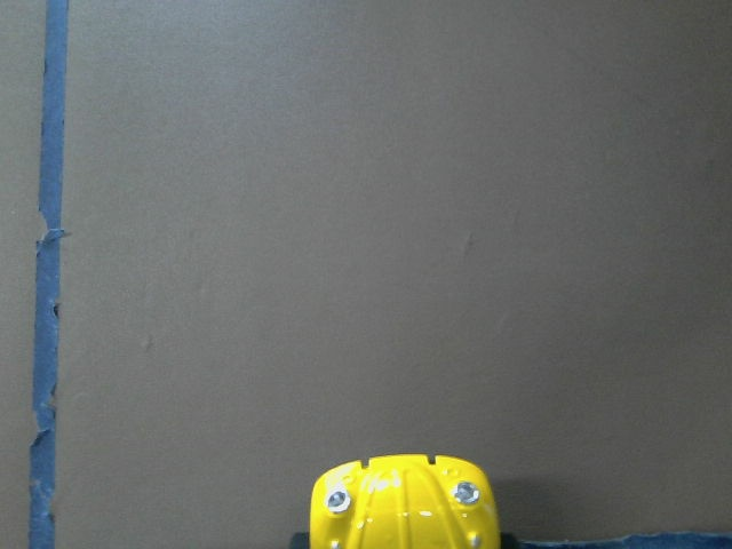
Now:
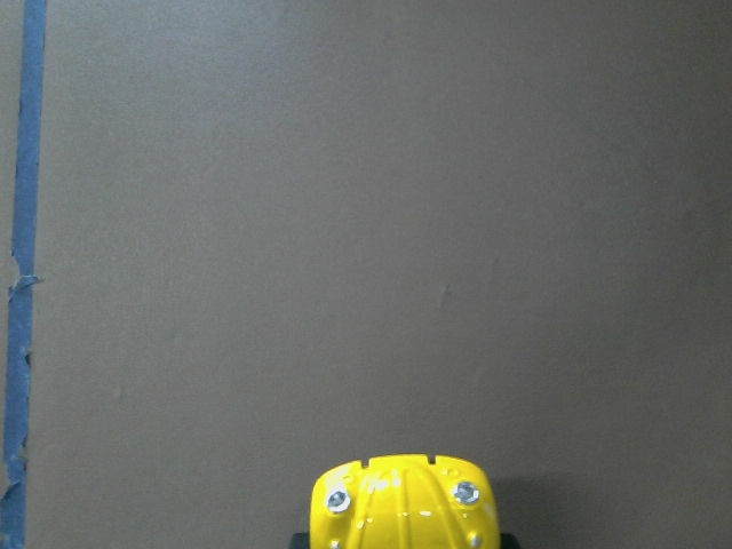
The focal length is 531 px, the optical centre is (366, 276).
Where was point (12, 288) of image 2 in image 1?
[39, 242]
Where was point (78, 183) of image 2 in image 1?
[103, 139]
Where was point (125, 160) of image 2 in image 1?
[149, 117]
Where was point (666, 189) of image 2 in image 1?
[688, 139]
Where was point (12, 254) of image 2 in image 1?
[39, 209]
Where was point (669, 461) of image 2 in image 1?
[692, 405]
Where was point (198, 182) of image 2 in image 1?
[222, 137]
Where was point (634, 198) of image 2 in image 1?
[656, 148]
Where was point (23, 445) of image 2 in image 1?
[52, 393]
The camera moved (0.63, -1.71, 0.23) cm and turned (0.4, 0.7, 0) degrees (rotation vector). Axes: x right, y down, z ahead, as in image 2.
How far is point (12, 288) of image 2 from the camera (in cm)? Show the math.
Match in image 1: (39, 242)
Lens distortion: small
With the camera's turn undone = (39, 242) rotated by (-0.4, -0.7, 0) degrees = (30, 245)
Disparity in y = 245 - 288 = -43 px
Pixels from centre = 245 - 276 = -31 px
Depth = (focal length · move down - pixels from centre · move ahead) / disparity = (531 · (-1.71) - (-31) · 0.23) / (-43) = (-908.01 - (-7.13)) / (-43) = -900.88 / (-43) = 21.0 cm
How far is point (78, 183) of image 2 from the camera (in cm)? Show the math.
Match in image 1: (103, 139)
Lens distortion: small
With the camera's turn undone = (103, 139) rotated by (-0.4, -0.7, 0) degrees = (95, 142)
Disparity in y = 142 - 183 = -41 px
Pixels from centre = 142 - 276 = -134 px
Depth = (focal length · move down - pixels from centre · move ahead) / disparity = (531 · (-1.71) - (-134) · 0.23) / (-41) = (-908.01 - (-30.82)) / (-41) = -877.19 / (-41) = 21.4 cm
